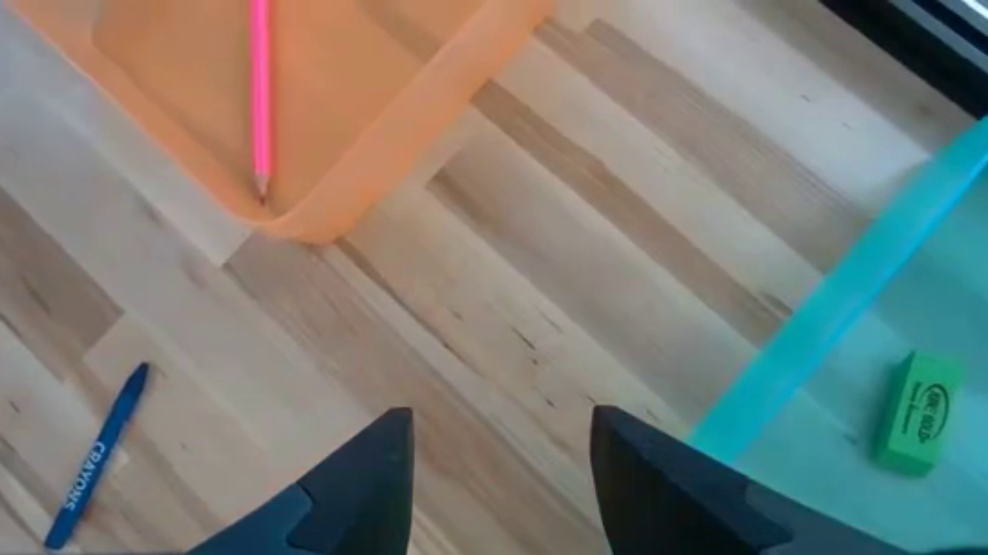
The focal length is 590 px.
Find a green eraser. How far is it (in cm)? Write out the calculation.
Position in the image: (919, 411)
Edges: (894, 472), (931, 355)
Size in the image = √((931 − 894)² + (472 − 355)²) = 123 px
Real size ≈ 5.0 cm
Depth = focal length × real size / size in the image = 590 × 5.0 / 123 = 24.0 cm
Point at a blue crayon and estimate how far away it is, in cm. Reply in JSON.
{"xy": [95, 455], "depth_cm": 26.1}
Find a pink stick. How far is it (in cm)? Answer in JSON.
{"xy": [258, 92], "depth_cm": 27.0}
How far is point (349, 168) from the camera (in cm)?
21.2
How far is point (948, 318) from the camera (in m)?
0.250
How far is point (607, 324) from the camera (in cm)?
25.9
